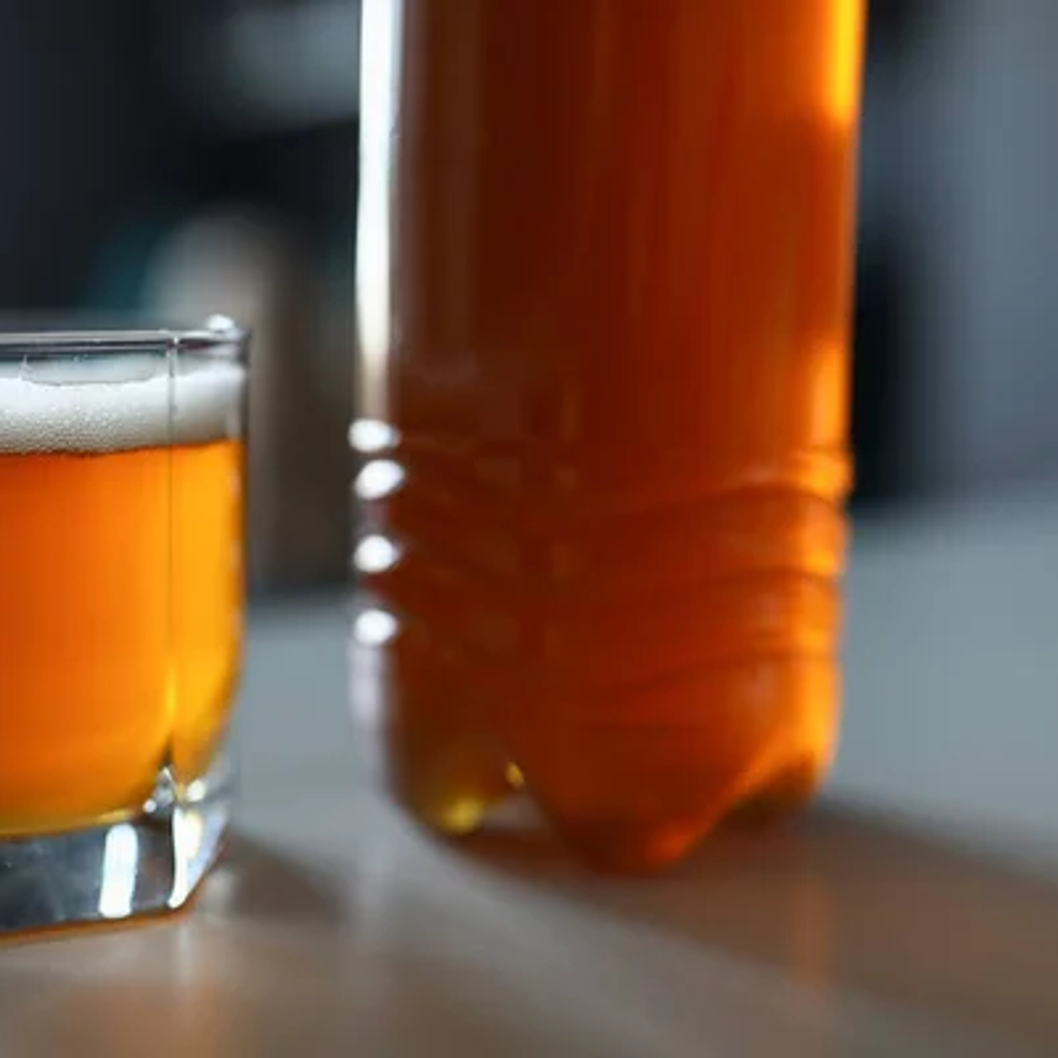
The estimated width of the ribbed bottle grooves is 8.0 cm.
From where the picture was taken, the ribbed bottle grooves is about 42.7 cm away.
